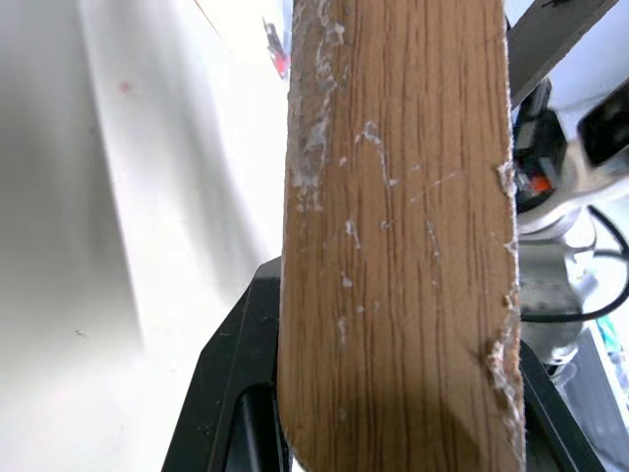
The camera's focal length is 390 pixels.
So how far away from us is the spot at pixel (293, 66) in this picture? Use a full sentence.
From the look of it, the spot at pixel (293, 66) is 6.4 cm from the camera.
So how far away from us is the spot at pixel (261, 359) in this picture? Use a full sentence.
From the look of it, the spot at pixel (261, 359) is 6.4 cm from the camera.
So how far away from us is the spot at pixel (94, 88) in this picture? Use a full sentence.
From the look of it, the spot at pixel (94, 88) is 16.1 cm from the camera.
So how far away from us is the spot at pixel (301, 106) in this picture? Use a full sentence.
From the look of it, the spot at pixel (301, 106) is 6.1 cm from the camera.
